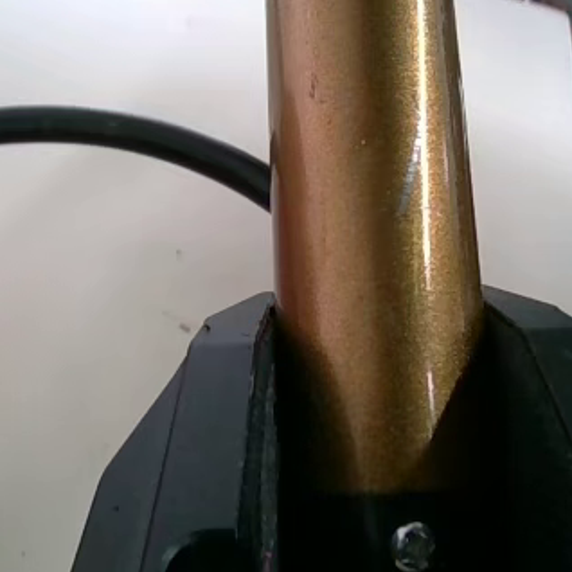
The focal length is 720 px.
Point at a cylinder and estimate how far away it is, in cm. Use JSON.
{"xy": [375, 241], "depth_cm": 8.1}
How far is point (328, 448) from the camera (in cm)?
7.8
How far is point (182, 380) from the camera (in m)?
0.072
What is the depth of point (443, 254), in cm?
8.2
